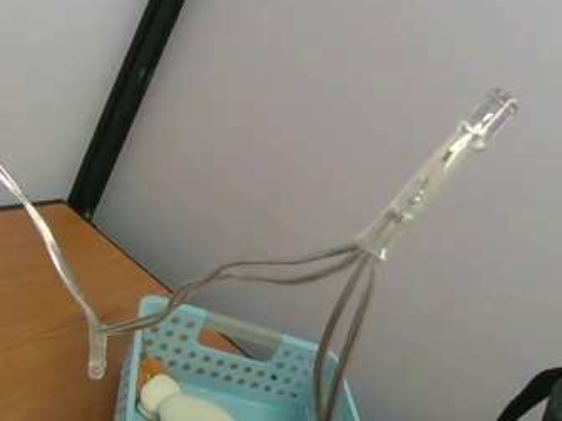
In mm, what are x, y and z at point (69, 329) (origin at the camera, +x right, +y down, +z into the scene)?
(-208, 119, 653)

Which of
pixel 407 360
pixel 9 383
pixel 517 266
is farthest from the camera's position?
pixel 407 360

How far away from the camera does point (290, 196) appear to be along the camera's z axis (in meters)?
0.784

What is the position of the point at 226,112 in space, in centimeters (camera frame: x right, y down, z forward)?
(-6.6, -12.0, 81.6)

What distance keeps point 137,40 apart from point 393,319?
46.7cm

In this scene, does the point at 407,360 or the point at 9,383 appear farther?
the point at 407,360

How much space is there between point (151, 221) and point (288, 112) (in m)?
0.253

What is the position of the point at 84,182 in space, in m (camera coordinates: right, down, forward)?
(-0.266, -0.037, 0.907)

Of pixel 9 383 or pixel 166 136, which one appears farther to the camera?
pixel 166 136

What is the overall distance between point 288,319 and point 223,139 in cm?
23.7

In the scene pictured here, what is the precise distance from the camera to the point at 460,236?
686 mm

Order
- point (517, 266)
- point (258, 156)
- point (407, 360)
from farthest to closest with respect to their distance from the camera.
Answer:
point (258, 156), point (407, 360), point (517, 266)

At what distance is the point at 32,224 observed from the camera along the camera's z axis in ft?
2.590

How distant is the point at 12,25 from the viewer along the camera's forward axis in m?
0.685

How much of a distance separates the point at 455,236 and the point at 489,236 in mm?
35

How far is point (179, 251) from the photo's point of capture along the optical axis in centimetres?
87.3

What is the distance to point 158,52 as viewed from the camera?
2.770ft

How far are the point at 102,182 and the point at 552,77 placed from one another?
59.1 centimetres

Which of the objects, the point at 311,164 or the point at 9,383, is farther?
the point at 311,164

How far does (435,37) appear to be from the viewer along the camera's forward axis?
2.233 feet

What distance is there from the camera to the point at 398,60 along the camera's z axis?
2.306 feet

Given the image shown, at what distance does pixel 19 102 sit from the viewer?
75.3cm

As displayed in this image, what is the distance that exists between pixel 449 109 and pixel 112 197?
0.482 m
